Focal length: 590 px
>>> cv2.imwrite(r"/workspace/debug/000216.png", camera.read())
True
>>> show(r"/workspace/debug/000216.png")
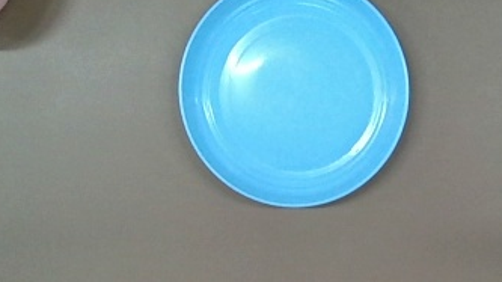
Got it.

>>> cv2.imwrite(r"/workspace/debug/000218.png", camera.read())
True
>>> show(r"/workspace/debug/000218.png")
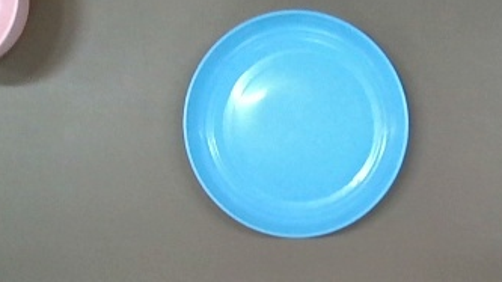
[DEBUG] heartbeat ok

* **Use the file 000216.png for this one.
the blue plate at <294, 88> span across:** 20 cm
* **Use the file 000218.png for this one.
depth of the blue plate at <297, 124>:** 53 cm
